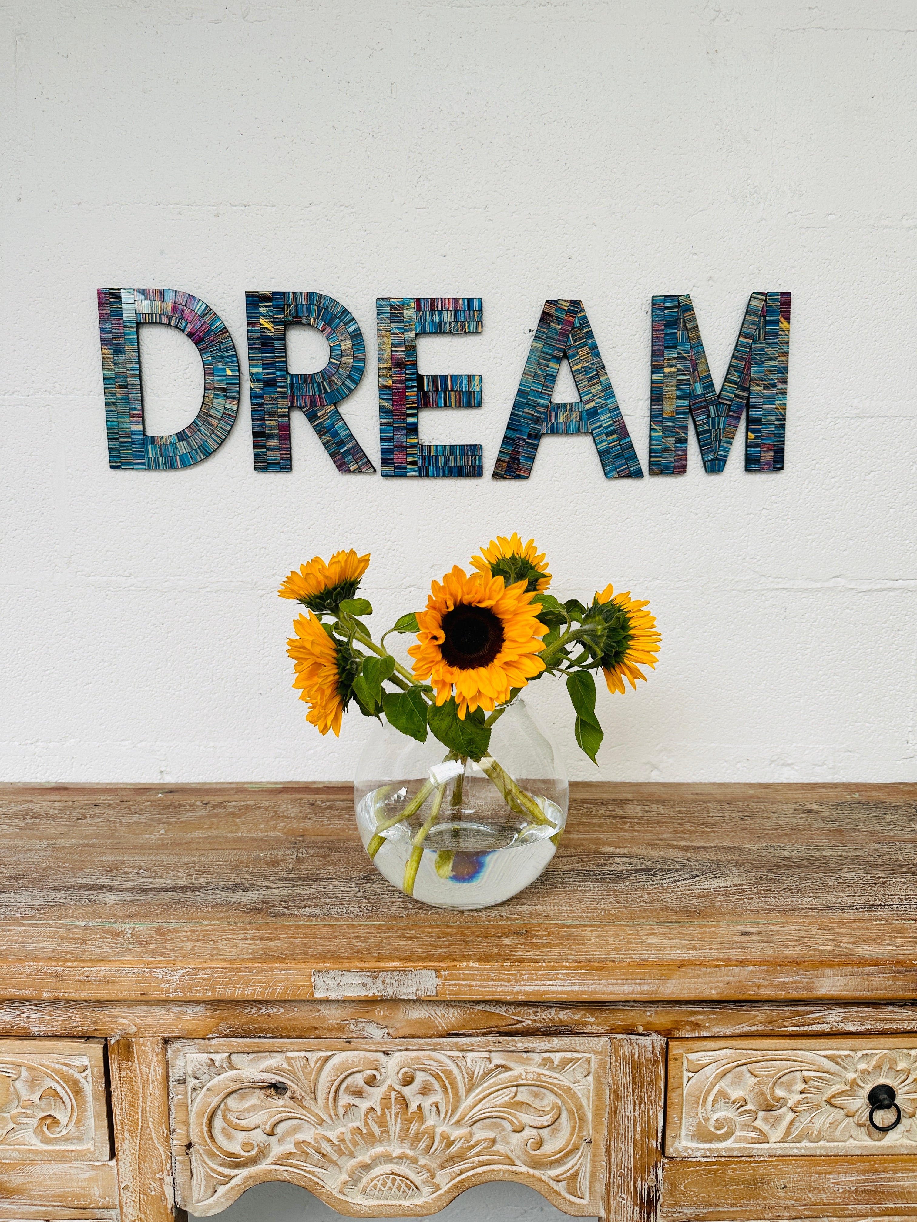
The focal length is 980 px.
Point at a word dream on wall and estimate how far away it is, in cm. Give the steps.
Position in the image: (445, 391)
Endpoints: (103, 376), (783, 391)
Size in pixels = sqrt((783 - 103)**2 + (391 - 376)**2) = 680 px
Real size ~ 79.2 cm
Distance = focal length * real size / size in pixels = 980 * 79.2 / 680 = 114.1 cm
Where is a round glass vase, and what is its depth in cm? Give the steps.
Position in the image: (461, 812)
Endpoints: (358, 826), (566, 792)
Size in pixels = sqrt((566 - 358)**2 + (826 - 792)**2) = 211 px
Real size ~ 19.0 cm
Distance = focal length * real size / size in pixels = 980 * 19.0 / 211 = 88.2 cm
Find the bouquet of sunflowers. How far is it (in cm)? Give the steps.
Position in the image: (461, 662)
Endpoints: (296, 670), (656, 652)
Size in pixels = sqrt((656 - 296)**2 + (670 - 652)**2) = 360 px
Real size ~ 31.1 cm
Distance = focal length * real size / size in pixels = 980 * 31.1 / 360 = 84.7 cm
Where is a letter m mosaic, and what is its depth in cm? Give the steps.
Position in the image: (735, 395)
Endpoints: (680, 474), (752, 293)
Size in pixels = sqrt((752 - 680)**2 + (474 - 293)**2) = 195 px
Real size ~ 22.7 cm
Distance = focal length * real size / size in pixels = 980 * 22.7 / 195 = 114.1 cm
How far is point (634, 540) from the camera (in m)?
1.175
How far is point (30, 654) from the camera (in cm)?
120.6
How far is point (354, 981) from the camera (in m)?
0.826
